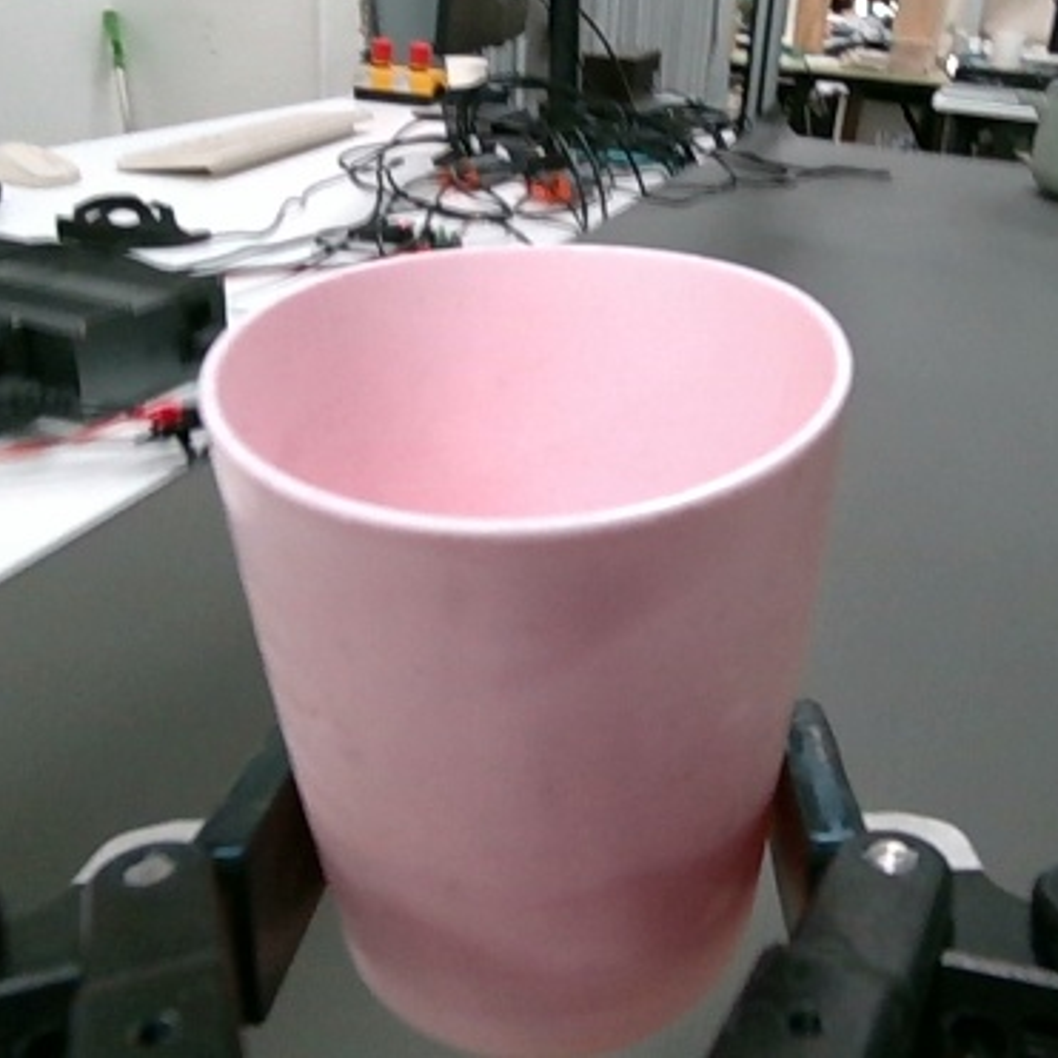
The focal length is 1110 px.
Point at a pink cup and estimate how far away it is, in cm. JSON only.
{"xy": [523, 480], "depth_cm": 14.9}
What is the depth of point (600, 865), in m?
0.107
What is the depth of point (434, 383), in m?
0.141
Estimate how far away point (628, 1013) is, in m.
0.122
